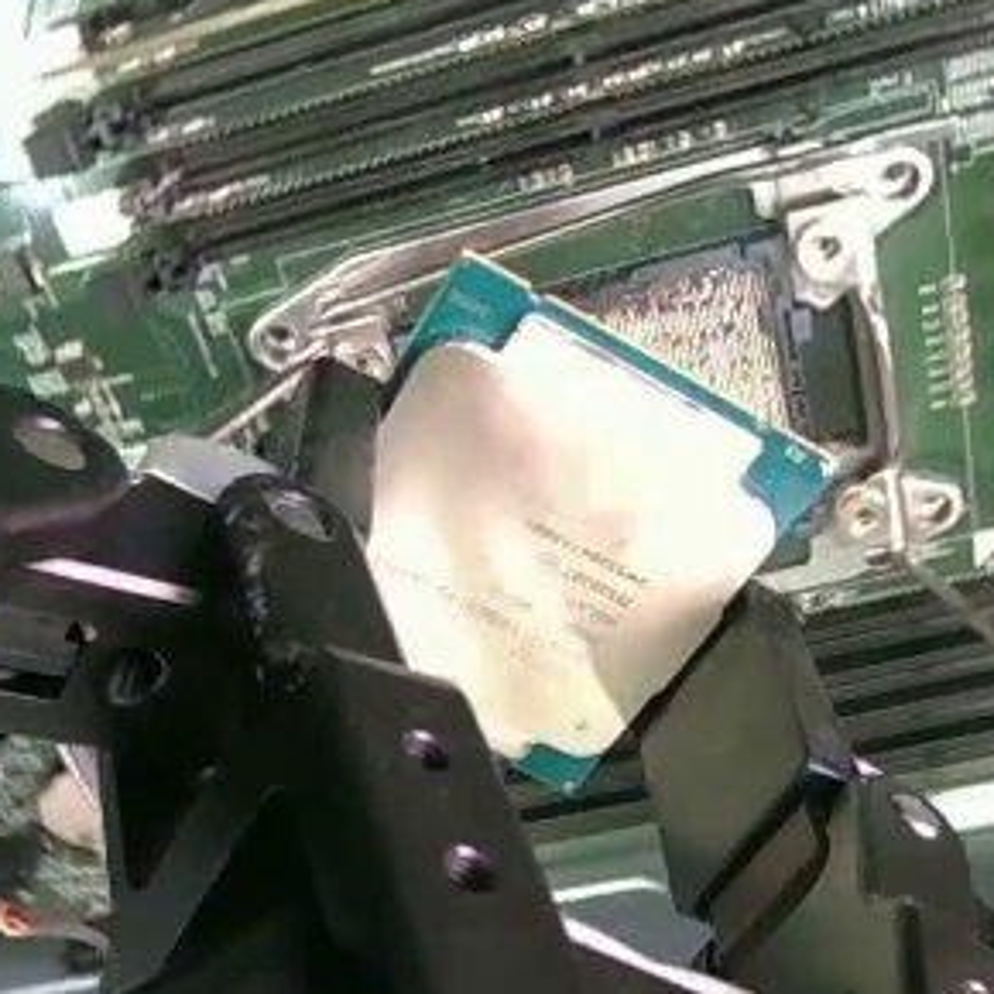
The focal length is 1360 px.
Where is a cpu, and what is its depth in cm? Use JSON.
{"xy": [587, 532], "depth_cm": 14.3}
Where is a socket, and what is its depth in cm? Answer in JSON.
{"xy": [742, 313], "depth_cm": 20.3}
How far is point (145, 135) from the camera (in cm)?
18.7
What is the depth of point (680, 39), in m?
0.183
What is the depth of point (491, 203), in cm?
19.7
